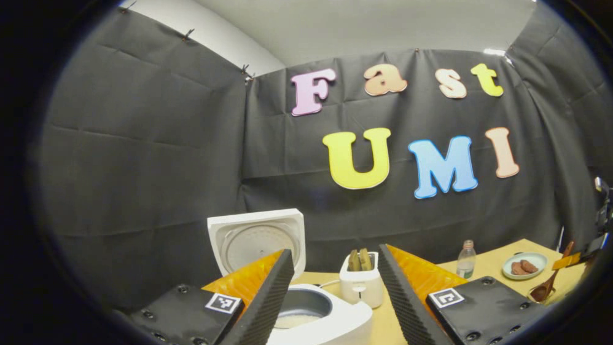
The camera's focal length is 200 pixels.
Under 0.036 metres from the camera, the spot at (443, 278)?

No

At what distance from the camera does the spot at (220, 119) appear (m)?

About 1.074 metres

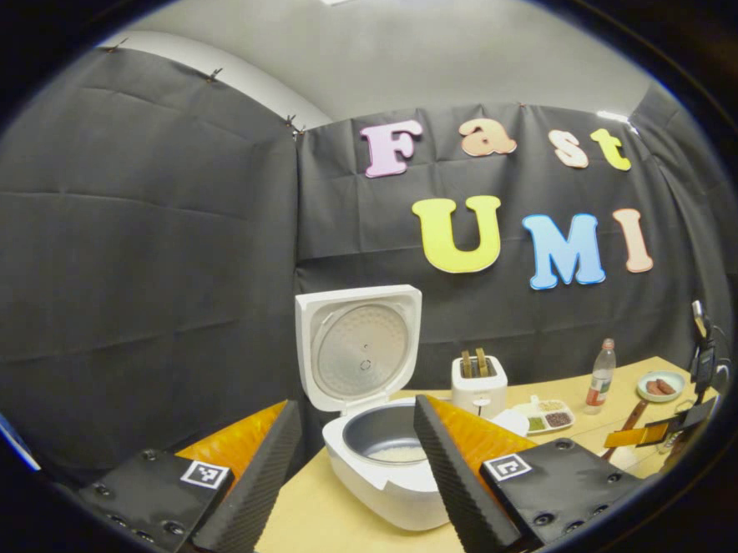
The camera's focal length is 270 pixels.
Under 1.2 metres from the camera, the spot at (406, 447)?

Yes

At what distance from the camera does the spot at (329, 245) appear (m)?

About 1.124 metres

